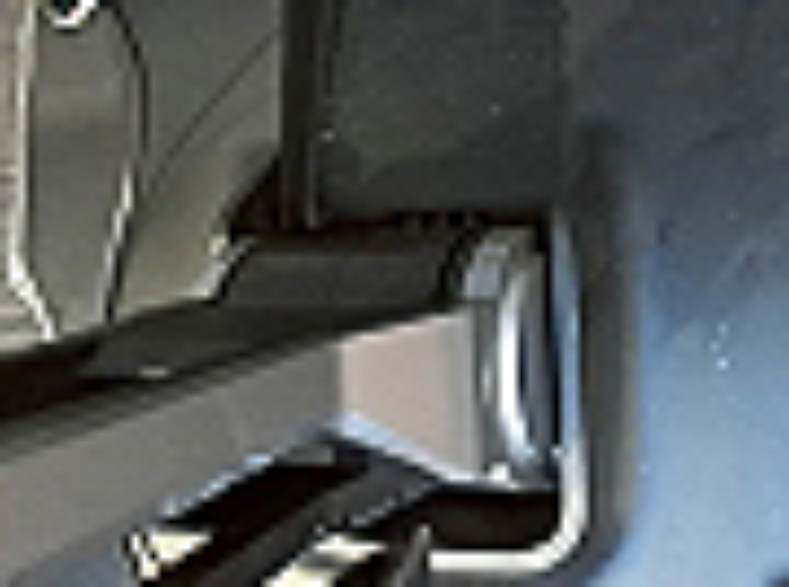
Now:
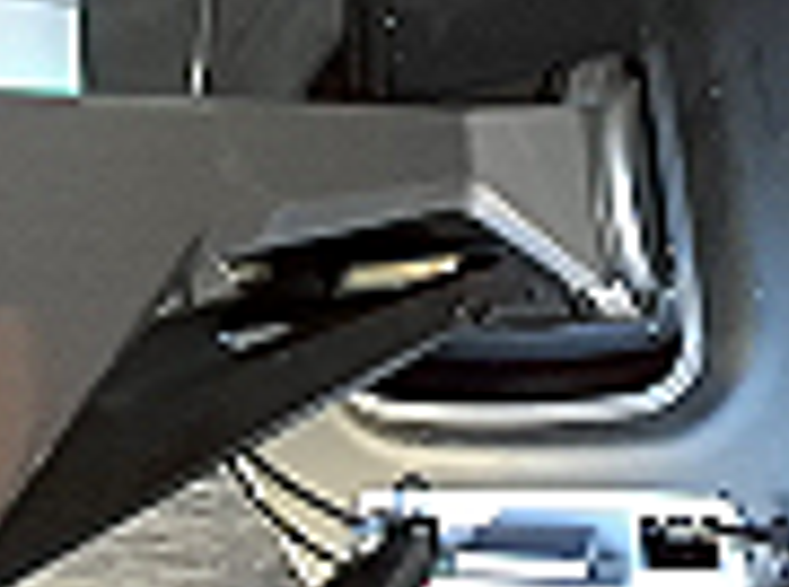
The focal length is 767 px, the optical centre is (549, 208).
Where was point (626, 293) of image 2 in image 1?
[508, 472]
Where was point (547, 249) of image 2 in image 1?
[421, 455]
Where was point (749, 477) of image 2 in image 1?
out of view
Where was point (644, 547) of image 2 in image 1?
out of view
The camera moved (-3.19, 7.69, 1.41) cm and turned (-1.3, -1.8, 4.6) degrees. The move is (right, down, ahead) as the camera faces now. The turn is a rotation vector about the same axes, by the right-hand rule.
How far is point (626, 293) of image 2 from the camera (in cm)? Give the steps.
Match in image 1: (508, 472)
Lens distortion: small
Without the rotation = (508, 472) rotated by (1.3, 1.8, -4.6) degrees = (553, 454)
Disparity in y = 454 - 293 = 161 px
Pixels from centre = 454 - 208 = 246 px
Depth = (focal length * move down - pixels from centre * move ahead) / disparity = (767 * 7.69 - 246 * 1.41) / 161 = (5898.23 - 346.86) / 161 = 5551.37 / 161 = 34.5 cm
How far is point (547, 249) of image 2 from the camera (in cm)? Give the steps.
Match in image 1: (421, 455)
Lens distortion: small
Without the rotation = (421, 455) rotated by (1.3, 1.8, -4.6) degrees = (466, 443)
Disparity in y = 443 - 249 = 194 px
Pixels from centre = 443 - 208 = 235 px
Depth = (focal length * move down - pixels from centre * move ahead) / disparity = (767 * 7.69 - 235 * 1.41) / 194 = (5898.23 - 331.35) / 194 = 5566.88 / 194 = 28.7 cm
